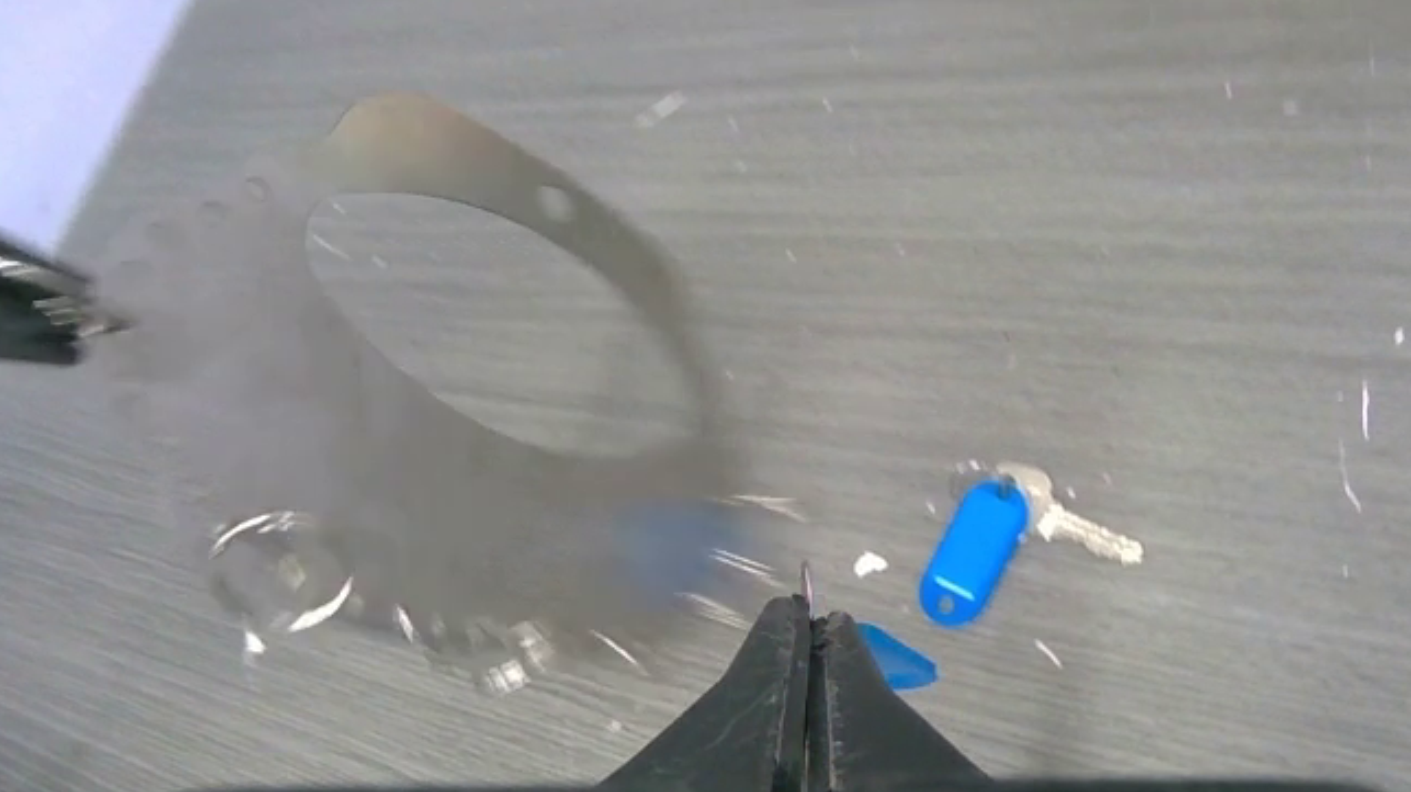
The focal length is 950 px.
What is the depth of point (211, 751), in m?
0.393
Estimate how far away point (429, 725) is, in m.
0.356
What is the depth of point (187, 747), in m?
0.399
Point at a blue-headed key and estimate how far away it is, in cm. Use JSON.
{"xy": [986, 529], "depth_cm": 29.4}
